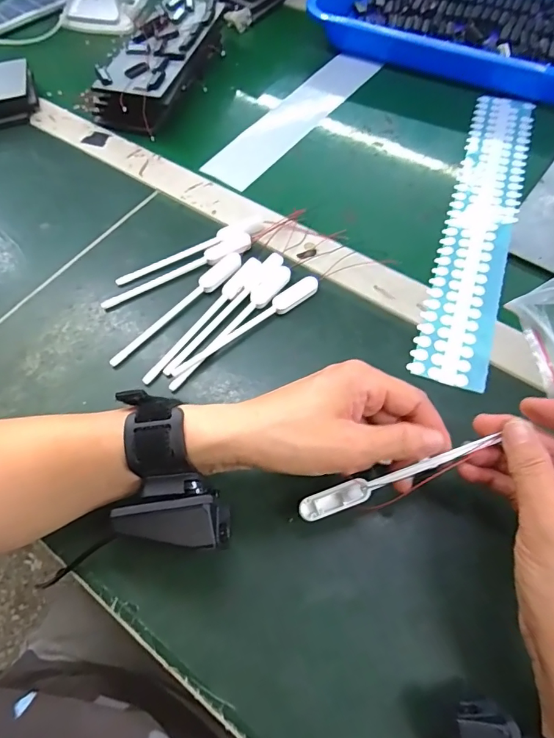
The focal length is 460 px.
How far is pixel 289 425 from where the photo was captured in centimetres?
24.7

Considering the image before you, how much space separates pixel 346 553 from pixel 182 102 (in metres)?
0.530

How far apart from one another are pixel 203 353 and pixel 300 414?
0.481ft

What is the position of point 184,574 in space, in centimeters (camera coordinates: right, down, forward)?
(-6.0, 13.4, 29.7)

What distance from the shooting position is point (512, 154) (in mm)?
479

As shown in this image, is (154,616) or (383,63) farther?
(383,63)

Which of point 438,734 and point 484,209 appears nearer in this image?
point 438,734

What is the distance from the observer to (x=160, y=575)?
0.975 ft

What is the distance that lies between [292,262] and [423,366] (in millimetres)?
150

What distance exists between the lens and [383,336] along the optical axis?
14.79 inches

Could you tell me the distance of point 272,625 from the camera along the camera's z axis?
28.2 centimetres

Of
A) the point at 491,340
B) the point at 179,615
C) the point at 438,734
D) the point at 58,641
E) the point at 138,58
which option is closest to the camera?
the point at 438,734

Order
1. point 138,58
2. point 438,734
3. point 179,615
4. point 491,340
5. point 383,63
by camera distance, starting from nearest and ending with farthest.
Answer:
point 438,734, point 179,615, point 491,340, point 138,58, point 383,63

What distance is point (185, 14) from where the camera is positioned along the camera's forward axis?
1.771ft

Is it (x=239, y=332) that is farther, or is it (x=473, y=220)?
(x=473, y=220)

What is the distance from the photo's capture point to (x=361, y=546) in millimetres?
303

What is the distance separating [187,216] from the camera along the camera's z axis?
0.457m

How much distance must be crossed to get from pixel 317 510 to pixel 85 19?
72.9 centimetres

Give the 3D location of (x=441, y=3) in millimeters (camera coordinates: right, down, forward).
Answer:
(212, -471, 588)

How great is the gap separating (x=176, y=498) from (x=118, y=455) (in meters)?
0.042

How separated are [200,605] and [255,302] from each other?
0.232 metres

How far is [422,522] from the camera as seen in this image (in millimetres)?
308

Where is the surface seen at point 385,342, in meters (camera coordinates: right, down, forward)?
(0.088, -0.021, 0.372)
